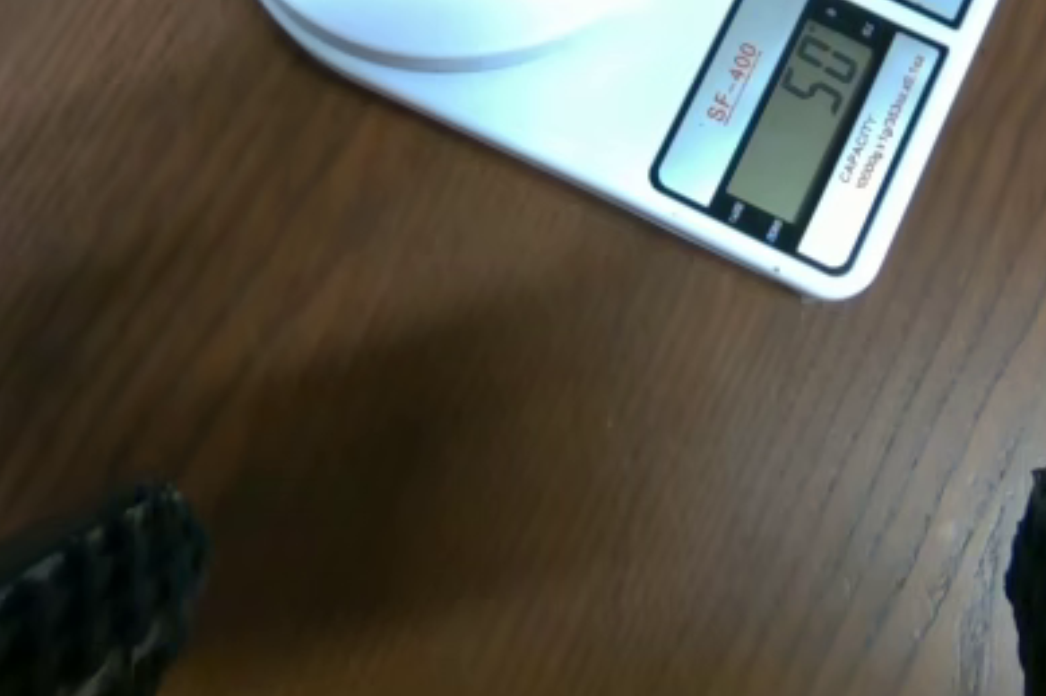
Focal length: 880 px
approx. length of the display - 2 inches
